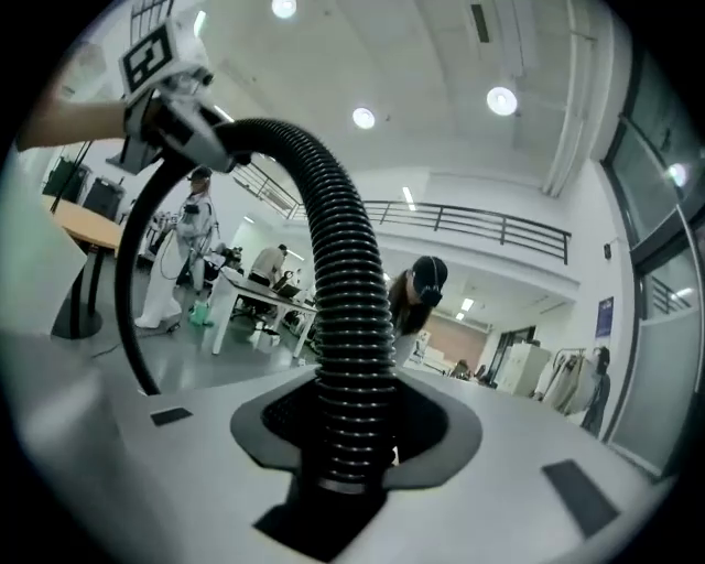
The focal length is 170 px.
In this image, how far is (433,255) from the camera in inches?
110.34
